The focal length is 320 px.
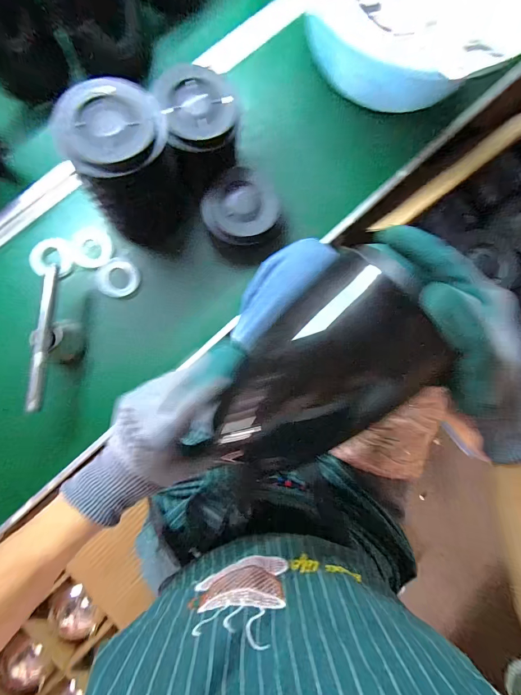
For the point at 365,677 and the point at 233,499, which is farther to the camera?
the point at 233,499

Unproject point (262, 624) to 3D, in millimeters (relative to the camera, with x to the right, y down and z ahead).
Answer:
(1, 205, 238)

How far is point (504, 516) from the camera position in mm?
268

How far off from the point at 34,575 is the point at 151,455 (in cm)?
13.4

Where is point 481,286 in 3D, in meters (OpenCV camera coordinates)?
(0.161, -0.044, 0.235)

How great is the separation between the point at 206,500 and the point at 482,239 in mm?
610

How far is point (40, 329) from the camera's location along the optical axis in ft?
1.427

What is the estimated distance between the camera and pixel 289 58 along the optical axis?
0.537 meters

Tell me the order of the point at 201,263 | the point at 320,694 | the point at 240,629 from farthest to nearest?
the point at 201,263 > the point at 240,629 > the point at 320,694

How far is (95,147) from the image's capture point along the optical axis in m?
0.361

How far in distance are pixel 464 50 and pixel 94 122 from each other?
50.3 cm

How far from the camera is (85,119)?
365 mm

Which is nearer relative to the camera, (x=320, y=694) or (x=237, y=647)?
(x=320, y=694)

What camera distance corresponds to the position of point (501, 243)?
0.556 meters

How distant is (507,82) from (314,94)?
358mm

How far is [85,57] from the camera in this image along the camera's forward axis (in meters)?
0.508

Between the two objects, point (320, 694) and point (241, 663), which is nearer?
point (320, 694)

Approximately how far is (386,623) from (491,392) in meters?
0.182

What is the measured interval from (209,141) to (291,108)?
0.243 metres

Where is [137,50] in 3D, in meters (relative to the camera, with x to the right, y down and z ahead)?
(-0.202, -0.489, 0.529)

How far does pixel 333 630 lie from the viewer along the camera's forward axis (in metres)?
0.224

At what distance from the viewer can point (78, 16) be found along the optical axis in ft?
1.553

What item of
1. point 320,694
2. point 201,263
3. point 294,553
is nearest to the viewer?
point 320,694
